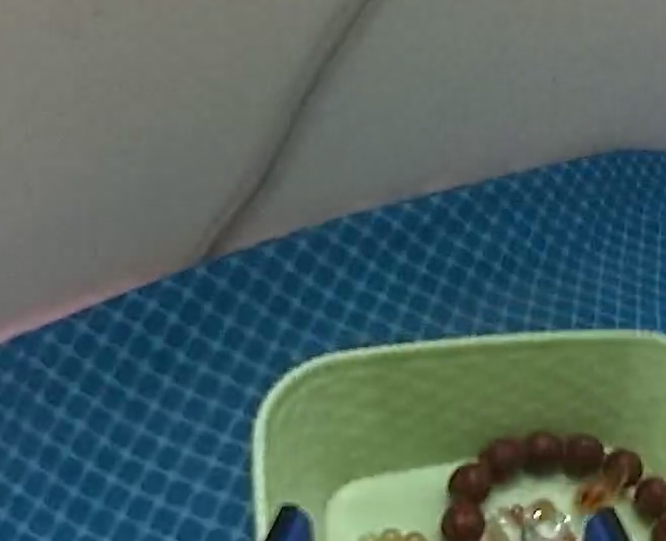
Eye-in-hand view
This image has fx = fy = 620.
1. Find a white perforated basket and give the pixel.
I don't see the white perforated basket anywhere in the frame.
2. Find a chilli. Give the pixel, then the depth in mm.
There isn't a chilli in this view.
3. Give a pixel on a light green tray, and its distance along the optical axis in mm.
<293, 418>, 191 millimetres
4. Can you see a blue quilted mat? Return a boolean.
true
